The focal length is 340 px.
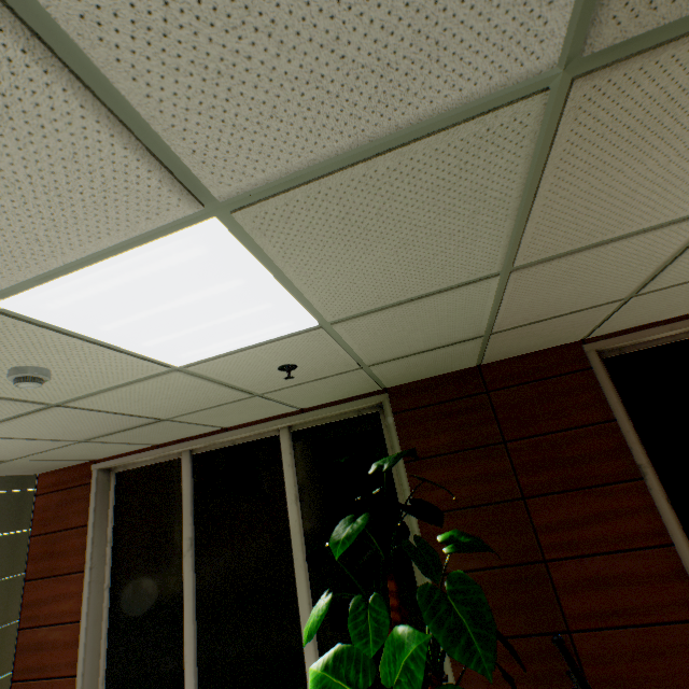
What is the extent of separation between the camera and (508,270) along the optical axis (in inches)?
70.9

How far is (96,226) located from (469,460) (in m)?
3.38

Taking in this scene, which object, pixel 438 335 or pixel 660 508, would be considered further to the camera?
pixel 660 508

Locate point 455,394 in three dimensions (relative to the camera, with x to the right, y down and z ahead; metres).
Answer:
(1.16, 0.52, 3.57)

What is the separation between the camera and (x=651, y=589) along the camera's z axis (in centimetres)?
272

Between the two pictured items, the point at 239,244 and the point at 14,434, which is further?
the point at 14,434

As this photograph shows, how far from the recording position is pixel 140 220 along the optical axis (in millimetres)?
1042

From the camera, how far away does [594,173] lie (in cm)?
122

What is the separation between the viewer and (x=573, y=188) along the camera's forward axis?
1272mm

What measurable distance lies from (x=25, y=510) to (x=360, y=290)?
5728 millimetres

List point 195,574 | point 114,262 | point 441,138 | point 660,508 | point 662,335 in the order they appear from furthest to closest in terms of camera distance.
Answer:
point 195,574 → point 662,335 → point 660,508 → point 114,262 → point 441,138

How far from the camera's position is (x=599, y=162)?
1.17 meters

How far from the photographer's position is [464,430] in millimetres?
3449

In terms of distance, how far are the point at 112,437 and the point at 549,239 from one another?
4.16 meters

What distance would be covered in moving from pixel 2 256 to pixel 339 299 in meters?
1.23

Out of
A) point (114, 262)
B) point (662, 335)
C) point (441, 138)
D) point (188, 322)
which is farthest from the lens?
point (662, 335)

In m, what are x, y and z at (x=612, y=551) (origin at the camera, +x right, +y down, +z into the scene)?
(2.22, 1.72, 2.86)

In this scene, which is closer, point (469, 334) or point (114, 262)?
point (114, 262)

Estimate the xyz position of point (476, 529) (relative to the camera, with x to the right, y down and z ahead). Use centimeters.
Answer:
(121, 170, 317)

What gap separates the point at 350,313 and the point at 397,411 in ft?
6.79

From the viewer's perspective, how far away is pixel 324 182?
1.04m

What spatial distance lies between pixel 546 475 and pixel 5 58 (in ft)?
12.8

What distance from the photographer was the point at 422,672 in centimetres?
166
